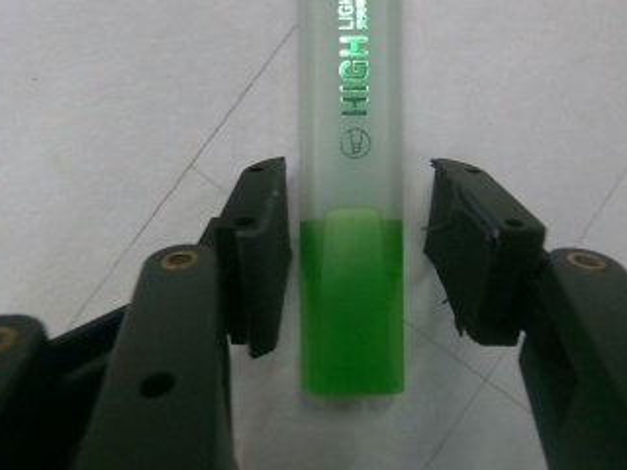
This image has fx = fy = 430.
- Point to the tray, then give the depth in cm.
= no tray in view
- Tell me the distance from the camera to the spot at <418, 49>. In cm, please. Leave out the unit.
= 10.9
- what depth is the frosted translucent barrel at pixel <353, 226> at
In cm, please. Leave out the unit.
= 9.5
- Compare the spot at <79, 375> with the spot at <2, 167>: which one is closer to the camera?
= spot at <79, 375>
